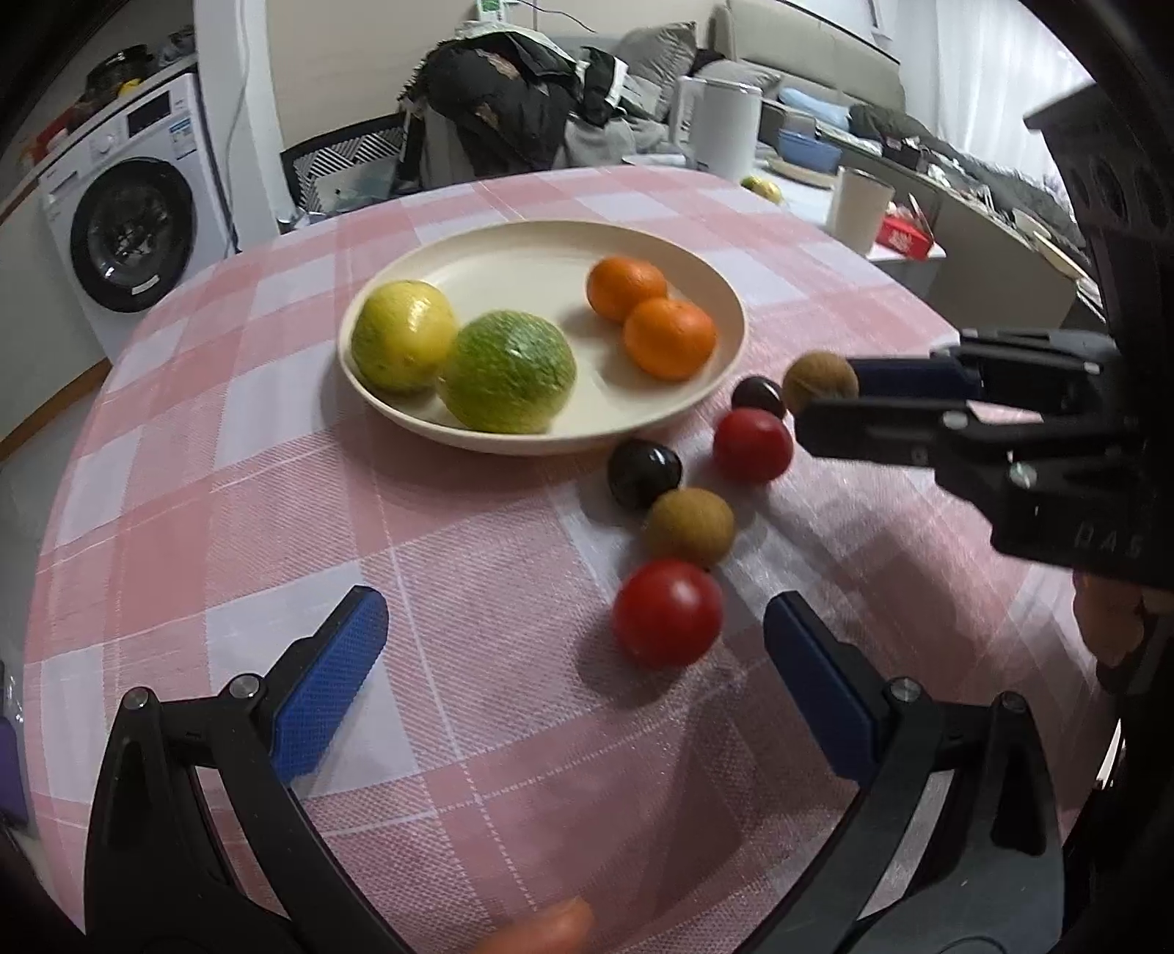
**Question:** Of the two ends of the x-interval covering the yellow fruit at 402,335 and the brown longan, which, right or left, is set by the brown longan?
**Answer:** right

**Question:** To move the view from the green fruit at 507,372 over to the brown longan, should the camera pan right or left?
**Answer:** right

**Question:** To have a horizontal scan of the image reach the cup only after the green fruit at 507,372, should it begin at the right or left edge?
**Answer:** left

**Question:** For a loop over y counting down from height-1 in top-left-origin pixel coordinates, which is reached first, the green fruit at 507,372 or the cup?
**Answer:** the green fruit

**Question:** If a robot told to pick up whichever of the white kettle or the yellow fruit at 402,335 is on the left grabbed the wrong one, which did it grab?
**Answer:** the white kettle

